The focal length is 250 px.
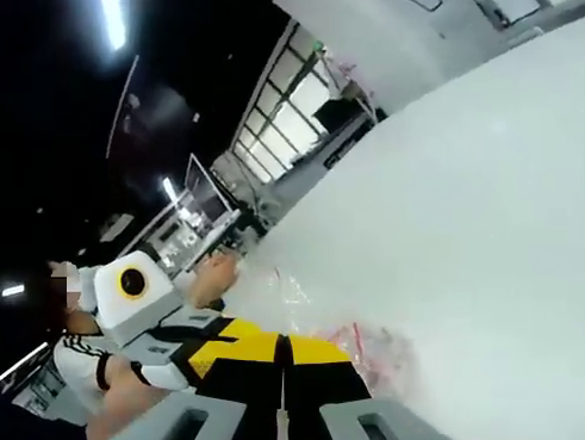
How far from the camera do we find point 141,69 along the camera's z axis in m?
0.602

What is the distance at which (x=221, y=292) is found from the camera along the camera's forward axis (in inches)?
24.71

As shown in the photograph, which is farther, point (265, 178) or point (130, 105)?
point (265, 178)

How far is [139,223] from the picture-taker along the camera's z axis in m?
4.816

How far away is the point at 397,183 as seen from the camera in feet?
1.396

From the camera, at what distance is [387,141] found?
2.416 ft

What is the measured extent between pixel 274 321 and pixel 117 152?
1.008 m

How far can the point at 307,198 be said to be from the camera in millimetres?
937

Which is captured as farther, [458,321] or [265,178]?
[265,178]

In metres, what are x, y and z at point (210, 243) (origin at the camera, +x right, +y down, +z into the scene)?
(-0.268, 0.079, 0.795)

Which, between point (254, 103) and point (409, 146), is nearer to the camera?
point (409, 146)

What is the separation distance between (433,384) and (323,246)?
0.340m

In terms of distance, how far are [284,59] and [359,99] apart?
178.2 cm

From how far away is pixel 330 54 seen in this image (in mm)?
2354

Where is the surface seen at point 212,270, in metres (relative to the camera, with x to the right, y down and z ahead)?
(-0.211, 0.135, 0.641)

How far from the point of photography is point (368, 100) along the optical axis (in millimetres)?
2446

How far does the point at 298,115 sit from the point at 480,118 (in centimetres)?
411.5
